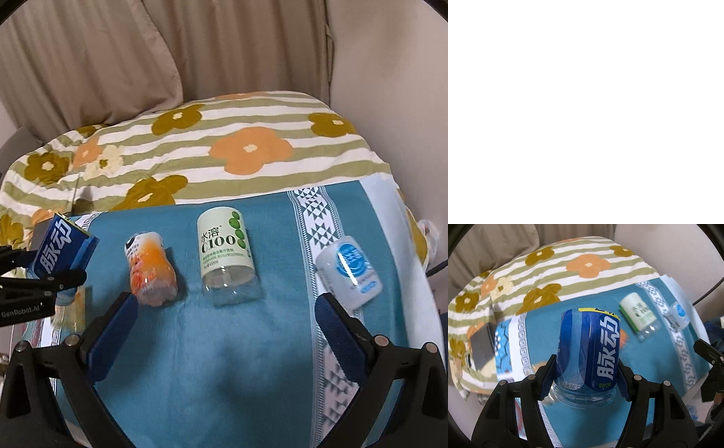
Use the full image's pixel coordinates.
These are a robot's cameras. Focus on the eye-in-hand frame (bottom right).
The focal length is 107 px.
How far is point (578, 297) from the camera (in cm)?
30.9
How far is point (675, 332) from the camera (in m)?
0.25
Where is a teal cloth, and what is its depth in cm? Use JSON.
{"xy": [545, 331], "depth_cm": 25.7}
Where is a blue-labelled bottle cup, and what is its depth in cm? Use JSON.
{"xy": [589, 351], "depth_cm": 7.9}
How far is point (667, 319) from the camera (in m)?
0.27
